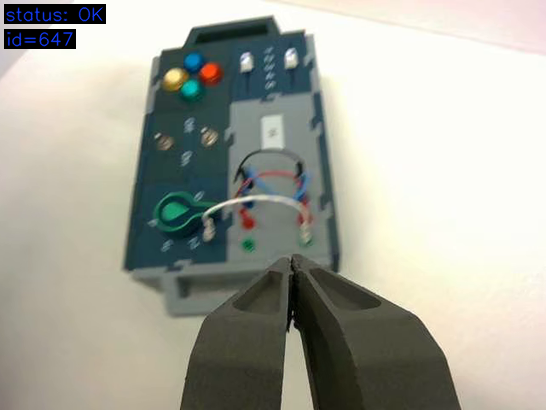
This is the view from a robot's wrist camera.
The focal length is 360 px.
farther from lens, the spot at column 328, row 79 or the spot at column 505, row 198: spot at column 328, row 79
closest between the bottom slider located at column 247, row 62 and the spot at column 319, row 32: bottom slider located at column 247, row 62
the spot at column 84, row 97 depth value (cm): 60.1
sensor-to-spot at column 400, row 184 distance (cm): 46.0
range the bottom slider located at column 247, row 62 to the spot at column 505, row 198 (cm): 35.5
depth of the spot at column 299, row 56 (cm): 45.7
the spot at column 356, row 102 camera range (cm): 52.1
